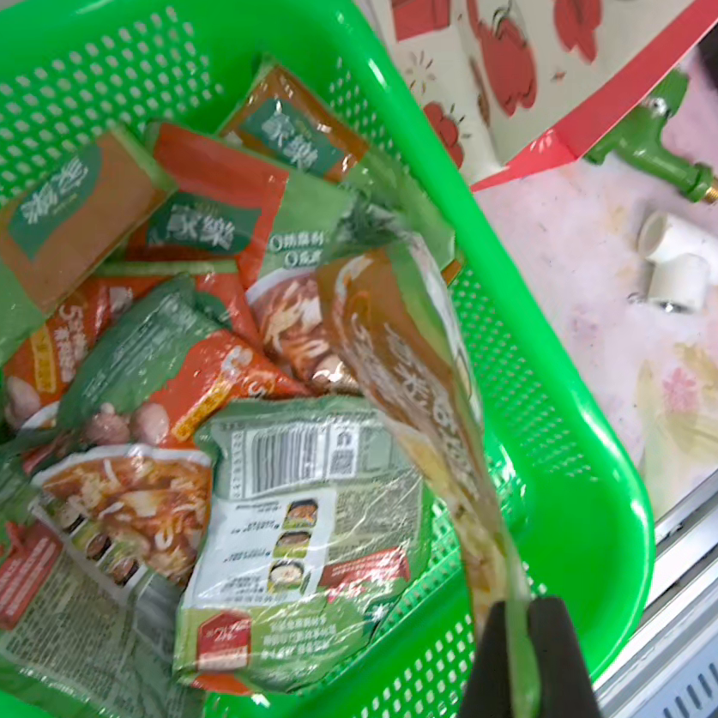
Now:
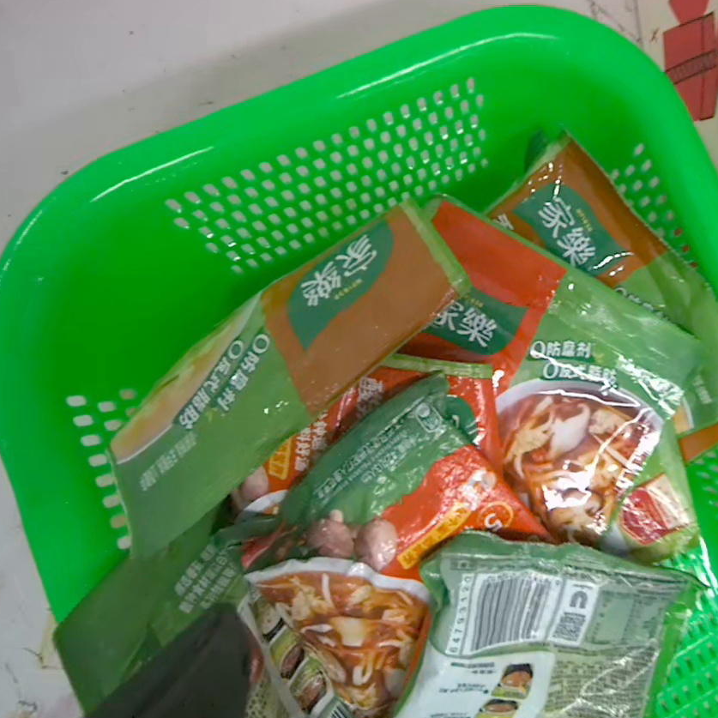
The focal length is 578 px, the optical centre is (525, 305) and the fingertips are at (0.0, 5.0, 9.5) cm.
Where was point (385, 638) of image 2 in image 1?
[178, 504]
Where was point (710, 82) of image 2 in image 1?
out of view
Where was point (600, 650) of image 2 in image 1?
[373, 477]
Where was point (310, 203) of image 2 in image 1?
[35, 140]
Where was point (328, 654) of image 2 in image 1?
[128, 530]
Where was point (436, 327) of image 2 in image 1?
[179, 236]
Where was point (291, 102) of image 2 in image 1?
out of view
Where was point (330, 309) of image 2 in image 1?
[49, 224]
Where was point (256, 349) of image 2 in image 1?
out of view
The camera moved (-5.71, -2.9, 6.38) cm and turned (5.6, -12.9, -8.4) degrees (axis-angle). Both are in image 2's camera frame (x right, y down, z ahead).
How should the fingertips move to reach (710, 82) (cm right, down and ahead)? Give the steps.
In image 1: out of view, so can't triangulate
Depth: about 26.2 cm
Right of the camera: about 8.4 cm
Down from the camera: about -9.5 cm
Offset = (right, down, depth) - fingertips = (8.4, -9.5, 26.2) - (0.0, 5.0, 9.5) = (8.4, -14.5, 16.7) cm
Is that point where the fingertips would close? no
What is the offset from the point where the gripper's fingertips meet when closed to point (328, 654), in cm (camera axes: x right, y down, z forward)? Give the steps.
In image 1: (128, 530)
Lens distortion: small
Without the rotation = (128, 530) rotated by (-5.6, 12.9, 8.4) degrees = (257, 518)
Shift in y = 518 - 654 = -136 px
Pixels from centre = 518 - 305 = 213 px
Depth = (focal length * move down - pixels from centre * move ahead) / shift = (578 * (-2.9) - 213 * 6.38) / (-136) = (-1676.2 - 1358.94) / (-136) = -3035.14 / (-136) = 22.3 cm
Right of the camera: about -7.6 cm
Down from the camera: about 12.6 cm
Offset = (right, down, depth) - fingertips = (-7.6, 12.6, 22.3) - (0.0, 5.0, 9.5) = (-7.6, 7.6, 12.8) cm
Is that point where the fingertips would close? no
